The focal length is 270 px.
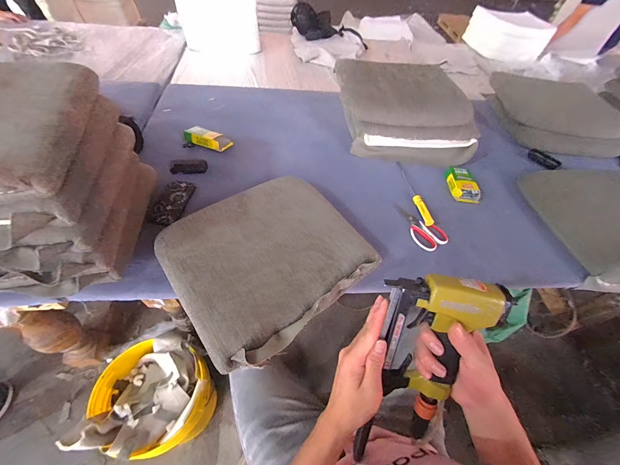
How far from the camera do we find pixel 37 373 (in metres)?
1.079

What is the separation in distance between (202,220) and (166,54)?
1.516m

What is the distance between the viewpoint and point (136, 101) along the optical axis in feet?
3.491

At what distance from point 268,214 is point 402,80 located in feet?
2.406

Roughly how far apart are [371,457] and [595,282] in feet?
2.540

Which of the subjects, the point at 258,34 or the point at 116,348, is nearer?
the point at 116,348

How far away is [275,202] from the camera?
2.406 feet

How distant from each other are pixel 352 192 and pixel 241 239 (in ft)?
1.325

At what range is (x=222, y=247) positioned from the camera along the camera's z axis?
62.5cm

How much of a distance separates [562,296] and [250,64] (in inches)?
81.87

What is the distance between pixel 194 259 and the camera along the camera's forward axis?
59.7cm

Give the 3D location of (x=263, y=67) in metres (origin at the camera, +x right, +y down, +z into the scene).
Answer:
(-0.279, -1.006, 1.661)

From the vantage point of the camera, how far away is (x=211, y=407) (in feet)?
3.604

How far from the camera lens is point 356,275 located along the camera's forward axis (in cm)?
61.9

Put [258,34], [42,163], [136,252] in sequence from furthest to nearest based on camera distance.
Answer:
[258,34], [136,252], [42,163]

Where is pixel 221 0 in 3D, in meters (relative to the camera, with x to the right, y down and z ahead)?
(-0.534, -1.405, 1.651)

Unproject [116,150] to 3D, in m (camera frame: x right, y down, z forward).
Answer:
(-0.454, -0.192, 0.641)

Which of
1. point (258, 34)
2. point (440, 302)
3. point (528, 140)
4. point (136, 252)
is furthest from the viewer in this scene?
point (258, 34)

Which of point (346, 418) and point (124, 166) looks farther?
point (124, 166)

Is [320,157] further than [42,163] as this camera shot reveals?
Yes

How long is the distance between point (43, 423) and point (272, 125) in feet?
4.602

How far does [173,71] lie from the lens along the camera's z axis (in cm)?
152.8

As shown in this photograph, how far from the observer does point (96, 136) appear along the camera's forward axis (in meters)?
0.577
